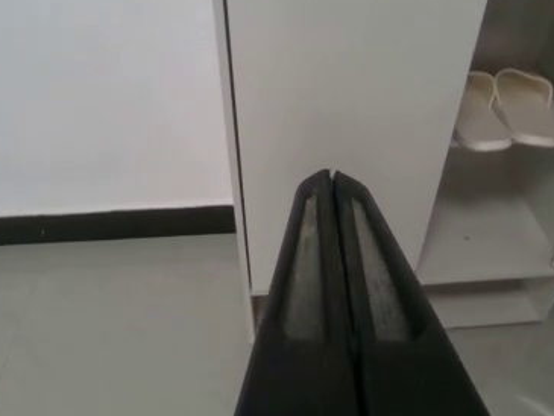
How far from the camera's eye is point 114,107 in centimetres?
73.7

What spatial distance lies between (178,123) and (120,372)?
0.38 metres

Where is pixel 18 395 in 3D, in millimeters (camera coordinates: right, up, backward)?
(-365, -266, -710)

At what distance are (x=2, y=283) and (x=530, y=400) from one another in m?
0.85

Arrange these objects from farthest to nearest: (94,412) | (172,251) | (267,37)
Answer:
(172,251)
(94,412)
(267,37)

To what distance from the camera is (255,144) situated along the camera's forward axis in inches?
18.96

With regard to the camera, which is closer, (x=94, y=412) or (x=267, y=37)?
(x=267, y=37)

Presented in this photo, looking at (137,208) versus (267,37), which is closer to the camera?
(267,37)

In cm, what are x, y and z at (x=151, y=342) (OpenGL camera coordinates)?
(-19.2, -20.6, -76.5)

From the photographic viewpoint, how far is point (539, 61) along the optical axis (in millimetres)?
730

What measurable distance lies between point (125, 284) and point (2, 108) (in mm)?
326

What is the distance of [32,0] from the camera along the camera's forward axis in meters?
0.63

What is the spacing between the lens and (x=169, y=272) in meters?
0.85

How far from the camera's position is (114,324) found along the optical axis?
0.79m

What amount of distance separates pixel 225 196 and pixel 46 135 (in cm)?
29.3

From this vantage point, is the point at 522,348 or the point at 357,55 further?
the point at 522,348

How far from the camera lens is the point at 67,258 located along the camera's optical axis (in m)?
0.88

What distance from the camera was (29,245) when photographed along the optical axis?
0.90 m

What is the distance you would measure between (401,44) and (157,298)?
572 mm

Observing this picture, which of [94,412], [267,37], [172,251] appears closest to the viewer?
[267,37]

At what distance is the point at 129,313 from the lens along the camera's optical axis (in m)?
0.80

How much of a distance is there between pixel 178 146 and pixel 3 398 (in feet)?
1.45

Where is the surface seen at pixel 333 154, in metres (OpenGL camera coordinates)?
(0.057, 0.054, -0.503)
